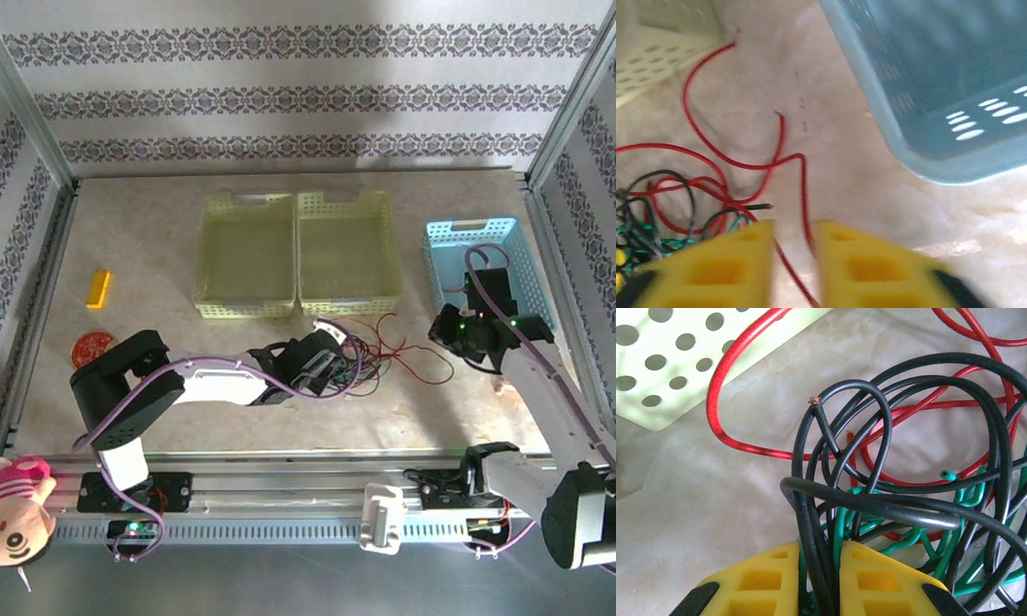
Estimate the sideways and vertical offset of the blue basket at [926, 76] from the gripper's line of sight. (Unit: centimetres) Just the number. Count right and up as positive. +7.0, +1.5
Robot, how far forward along the tool axis is the blue basket at [926, 76] from your fingertips? (Unit: centimetres) Just the number. 9.5
